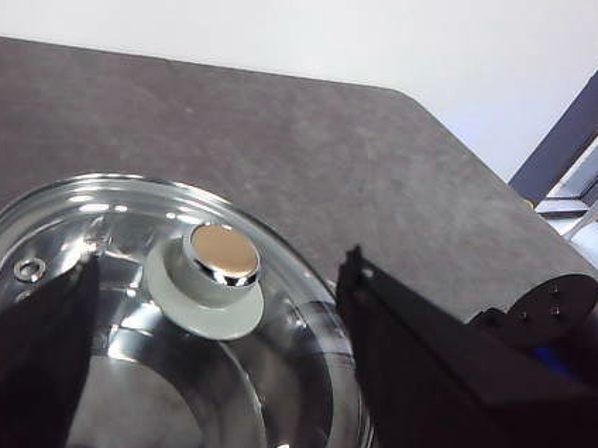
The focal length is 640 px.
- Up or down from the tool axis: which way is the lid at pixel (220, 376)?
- Shift down.
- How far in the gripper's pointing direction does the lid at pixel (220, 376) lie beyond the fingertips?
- The lid at pixel (220, 376): 26.8 centimeters.
